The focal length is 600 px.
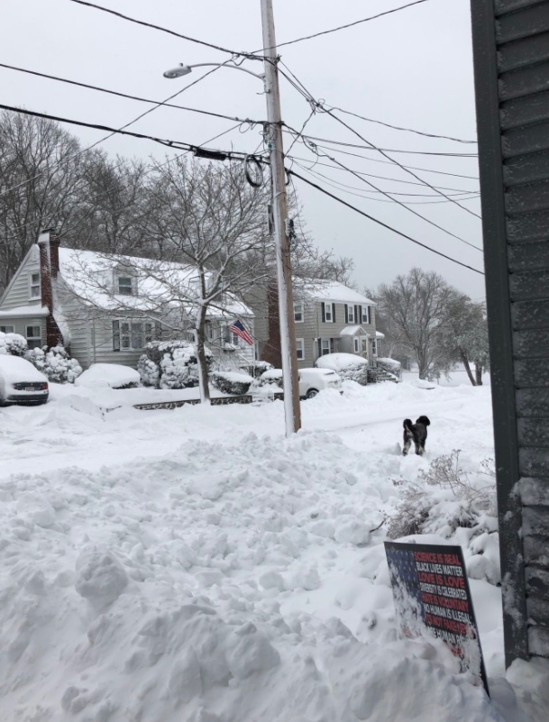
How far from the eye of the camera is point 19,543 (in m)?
4.69

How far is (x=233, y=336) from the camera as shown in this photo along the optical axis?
25.0 meters

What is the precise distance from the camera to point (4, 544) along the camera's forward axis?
455 cm

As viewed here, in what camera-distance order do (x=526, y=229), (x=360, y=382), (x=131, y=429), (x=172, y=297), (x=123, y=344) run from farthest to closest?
1. (x=360, y=382)
2. (x=123, y=344)
3. (x=172, y=297)
4. (x=131, y=429)
5. (x=526, y=229)

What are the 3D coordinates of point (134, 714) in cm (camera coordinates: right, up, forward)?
(-59, -149, 259)

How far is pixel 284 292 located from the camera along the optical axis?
11.5m

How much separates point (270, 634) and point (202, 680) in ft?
1.87

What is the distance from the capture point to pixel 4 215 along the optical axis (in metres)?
28.8

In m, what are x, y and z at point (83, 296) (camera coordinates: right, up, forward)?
(-6.12, 2.09, 19.45)

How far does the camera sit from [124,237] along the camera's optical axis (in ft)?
89.5

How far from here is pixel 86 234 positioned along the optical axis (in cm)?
2940

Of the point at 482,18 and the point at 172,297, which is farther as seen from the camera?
the point at 172,297

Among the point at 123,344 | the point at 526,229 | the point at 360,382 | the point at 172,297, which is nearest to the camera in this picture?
the point at 526,229

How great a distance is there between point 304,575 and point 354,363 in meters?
24.8

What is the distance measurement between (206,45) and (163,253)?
8.28 metres

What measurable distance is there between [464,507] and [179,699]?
2.92 meters

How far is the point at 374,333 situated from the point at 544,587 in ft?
114

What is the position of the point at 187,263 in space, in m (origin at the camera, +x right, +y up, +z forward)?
(-2.68, 2.99, 18.55)

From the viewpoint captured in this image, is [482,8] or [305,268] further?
[305,268]

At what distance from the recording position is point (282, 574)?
15.8ft

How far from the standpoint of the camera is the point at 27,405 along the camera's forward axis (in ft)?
54.0

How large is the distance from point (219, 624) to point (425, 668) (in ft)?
3.40

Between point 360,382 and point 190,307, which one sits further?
point 360,382
